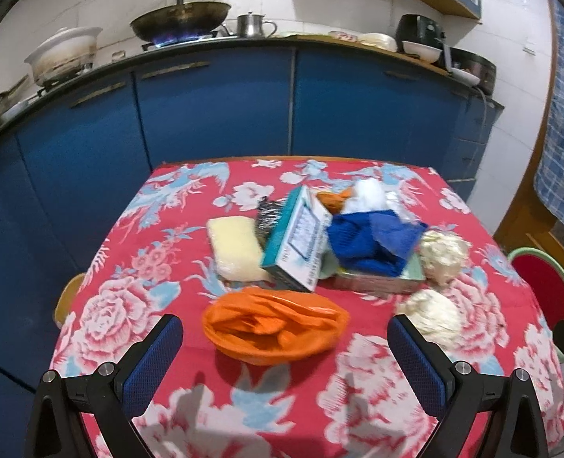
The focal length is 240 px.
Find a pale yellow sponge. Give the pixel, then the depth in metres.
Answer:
(235, 252), 0.222 metres

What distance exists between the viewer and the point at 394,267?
184mm

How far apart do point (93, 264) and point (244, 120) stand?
18.67 inches

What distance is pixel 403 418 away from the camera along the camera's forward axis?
120 mm

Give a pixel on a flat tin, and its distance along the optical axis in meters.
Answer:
[382,281], 0.199 meters

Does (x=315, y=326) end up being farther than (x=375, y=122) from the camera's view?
No

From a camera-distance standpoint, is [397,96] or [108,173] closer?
[108,173]

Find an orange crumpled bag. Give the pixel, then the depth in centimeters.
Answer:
(275, 327), 13.2 centimeters

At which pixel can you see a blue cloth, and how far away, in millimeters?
(371, 240), 186 millimeters

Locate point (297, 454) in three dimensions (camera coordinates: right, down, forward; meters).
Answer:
(0.009, 0.147, 0.108)

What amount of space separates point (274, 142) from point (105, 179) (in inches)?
18.20

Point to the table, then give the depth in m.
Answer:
(107, 291), 0.206 m

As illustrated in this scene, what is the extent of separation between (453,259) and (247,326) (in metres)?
0.192

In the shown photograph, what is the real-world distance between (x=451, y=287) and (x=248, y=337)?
0.216 metres

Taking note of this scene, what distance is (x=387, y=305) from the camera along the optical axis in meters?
0.198

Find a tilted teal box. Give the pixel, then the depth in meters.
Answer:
(298, 240), 0.203 meters

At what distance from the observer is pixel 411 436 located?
0.107 meters

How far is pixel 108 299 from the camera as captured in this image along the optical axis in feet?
0.653

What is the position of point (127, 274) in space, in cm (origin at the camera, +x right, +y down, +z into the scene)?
(-17.0, 4.7, 22.6)

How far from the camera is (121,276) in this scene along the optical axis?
0.729ft

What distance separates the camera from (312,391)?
145 mm

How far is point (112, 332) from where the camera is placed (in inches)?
6.75

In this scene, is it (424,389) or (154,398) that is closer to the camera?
(424,389)
